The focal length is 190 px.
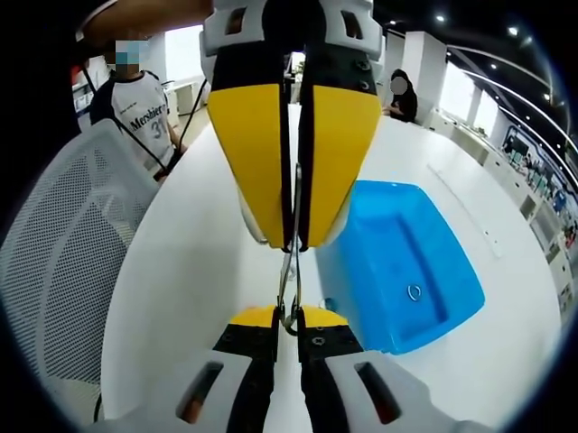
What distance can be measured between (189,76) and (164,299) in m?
4.653

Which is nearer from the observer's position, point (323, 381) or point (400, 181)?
point (323, 381)

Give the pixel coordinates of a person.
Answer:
(136, 100)

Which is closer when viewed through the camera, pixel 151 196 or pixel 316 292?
pixel 316 292

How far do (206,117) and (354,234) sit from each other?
144.30 inches

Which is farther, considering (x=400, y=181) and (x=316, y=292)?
(x=400, y=181)

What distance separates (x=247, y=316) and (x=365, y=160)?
353mm

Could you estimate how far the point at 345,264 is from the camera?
0.177 meters

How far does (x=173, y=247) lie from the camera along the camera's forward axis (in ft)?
0.594

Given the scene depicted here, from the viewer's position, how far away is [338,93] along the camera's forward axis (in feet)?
0.144

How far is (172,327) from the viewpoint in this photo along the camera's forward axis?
123 millimetres

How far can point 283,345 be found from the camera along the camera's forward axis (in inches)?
4.98

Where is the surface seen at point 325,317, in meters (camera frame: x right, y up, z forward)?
(0.018, -0.051, 0.090)

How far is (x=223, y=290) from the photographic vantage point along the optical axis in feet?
0.512

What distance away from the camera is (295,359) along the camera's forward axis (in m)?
0.119

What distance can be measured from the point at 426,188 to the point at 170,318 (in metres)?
0.440

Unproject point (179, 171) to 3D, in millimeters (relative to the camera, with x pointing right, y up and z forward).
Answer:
(-197, 85, 286)

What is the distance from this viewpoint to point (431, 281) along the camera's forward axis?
0.164 meters
